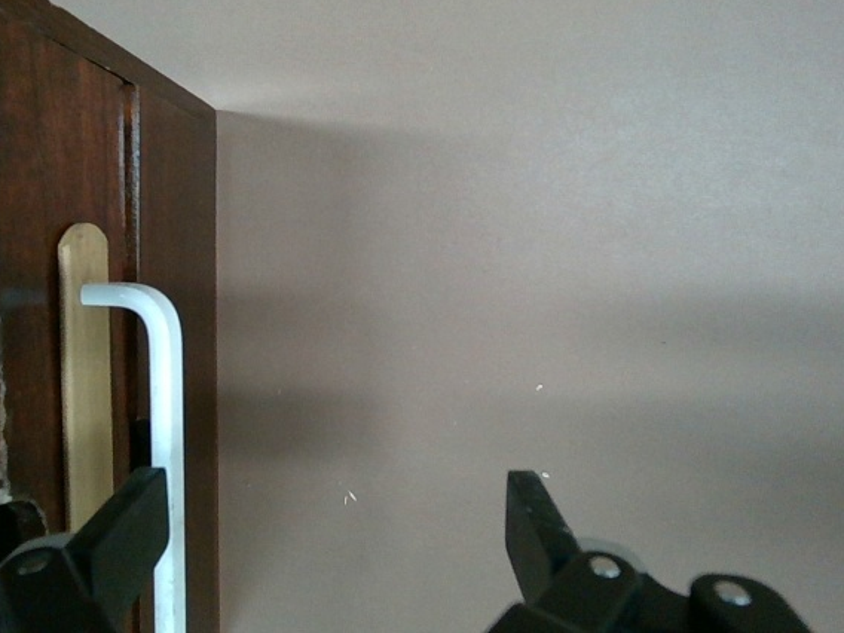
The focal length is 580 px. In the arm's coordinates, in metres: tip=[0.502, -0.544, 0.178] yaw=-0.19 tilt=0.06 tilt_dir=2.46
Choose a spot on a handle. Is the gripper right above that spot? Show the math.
Handle: pixel (141, 299)
Spot straight below the gripper: (373, 366)
Gap right in the picture ≈ -0.068 m
Gap up in the picture ≈ 0.057 m
Picture right, in the arm's axes = (cos(yaw), sin(yaw)) = (cos(-0.19), sin(-0.19)) = (0.982, -0.189)
Picture up, in the arm's axes = (-sin(yaw), cos(yaw)) = (0.189, 0.982)
Move = gap right × picture right + gap up × picture up = -0.068 × (0.982, -0.189) + 0.057 × (0.189, 0.982) = (-0.056, 0.069) m
Target = tip + move = (0.502, -0.544) + (-0.056, 0.069) = (0.446, -0.475) m
Length of the move = √((-0.056)² + 0.069²) = 0.089 m
Lined up (within 0.02 m)? 0.089 ≥ 0.02, so no
